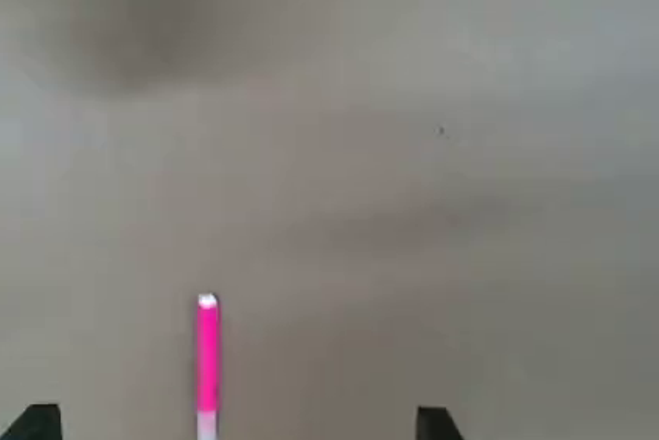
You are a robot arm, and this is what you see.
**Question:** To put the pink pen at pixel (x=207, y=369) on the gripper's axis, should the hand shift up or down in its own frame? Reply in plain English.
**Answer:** In the gripper frame, pointing straight at the pink pen at pixel (x=207, y=369) requires the gripper to move down.

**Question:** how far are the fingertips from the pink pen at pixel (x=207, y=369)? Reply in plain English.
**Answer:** The straight-line distance between the gripper tips and the pink pen at pixel (x=207, y=369) is 348 millimeters.

